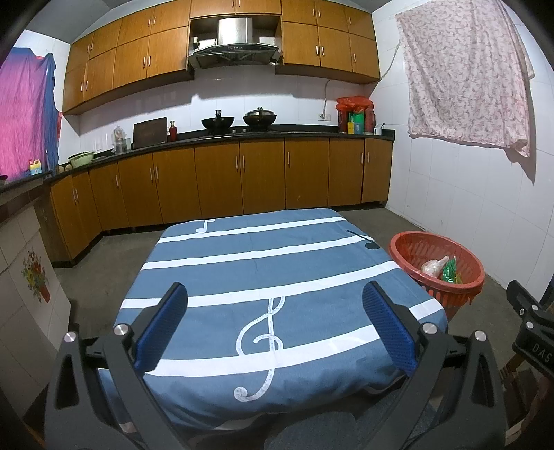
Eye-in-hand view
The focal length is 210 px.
Input: Depth estimate for the spot at pixel x=352, y=90, please.
[1] 433 cm
[2] 202 cm
Output: 2
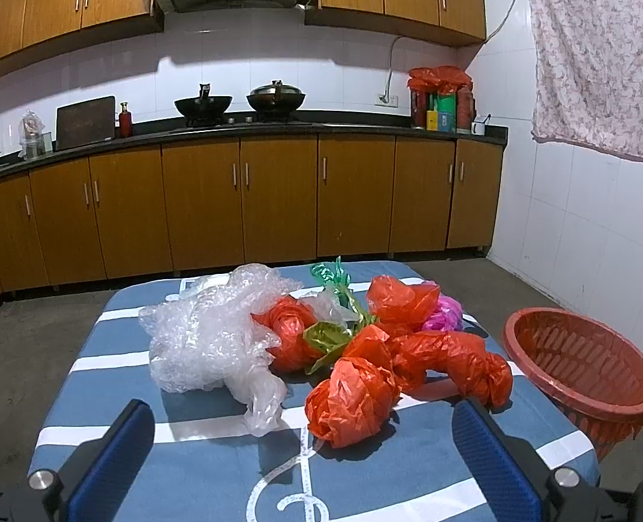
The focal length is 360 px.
Input: Depth estimate for the spot at pixel x=507, y=45, please.
[1] 109 cm
[2] 71 cm
[3] 167 cm
[4] 46 cm
Output: 3
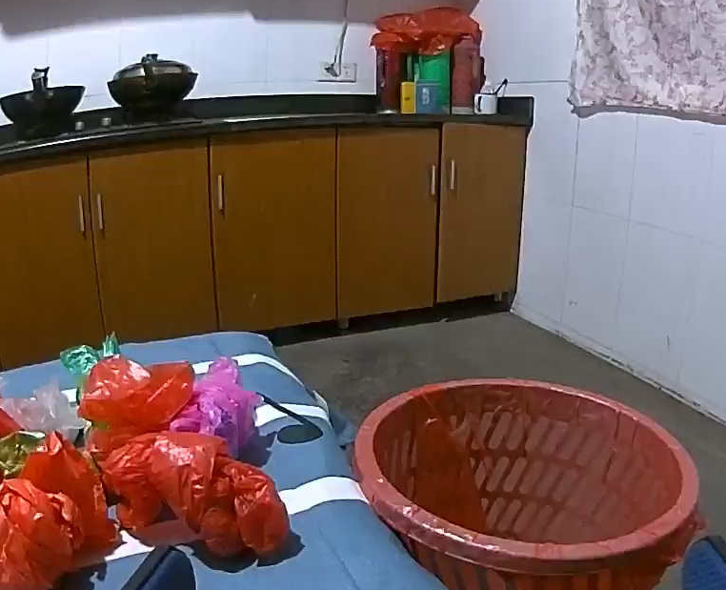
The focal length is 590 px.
Input: Depth estimate for the spot at pixel x=374, y=380, please.
[1] 95 cm
[2] 170 cm
[3] 29 cm
[4] 53 cm
Output: 2
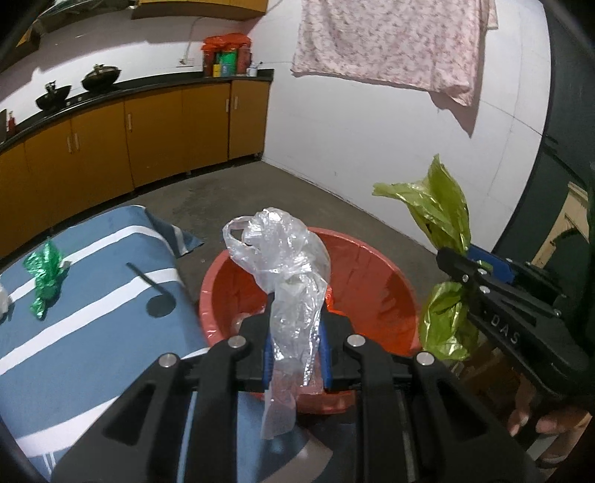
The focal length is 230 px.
Input: Depth estimate for the spot at pixel x=315, y=81, please.
[1] 125 cm
[2] 211 cm
Output: 1
